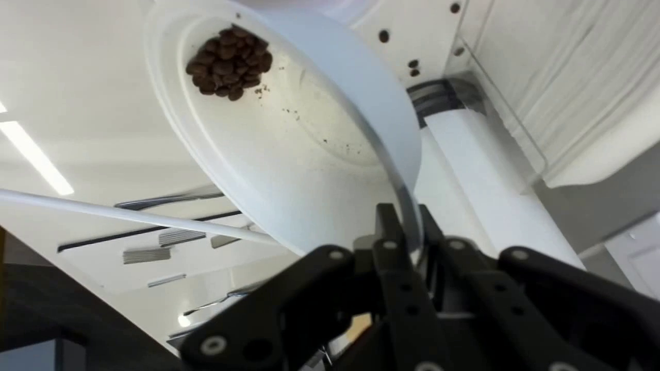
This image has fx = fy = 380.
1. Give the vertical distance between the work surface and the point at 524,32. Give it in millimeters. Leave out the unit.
50
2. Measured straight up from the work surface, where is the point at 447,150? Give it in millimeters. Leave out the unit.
83
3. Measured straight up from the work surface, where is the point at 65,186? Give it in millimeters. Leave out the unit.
0
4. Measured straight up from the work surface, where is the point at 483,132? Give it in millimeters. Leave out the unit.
75
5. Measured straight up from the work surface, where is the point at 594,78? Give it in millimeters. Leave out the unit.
125
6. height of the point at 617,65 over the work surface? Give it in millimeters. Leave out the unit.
132
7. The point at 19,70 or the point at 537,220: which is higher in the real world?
point at 537,220
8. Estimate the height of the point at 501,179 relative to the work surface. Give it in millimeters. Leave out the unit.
131
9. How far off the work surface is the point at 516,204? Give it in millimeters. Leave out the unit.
160
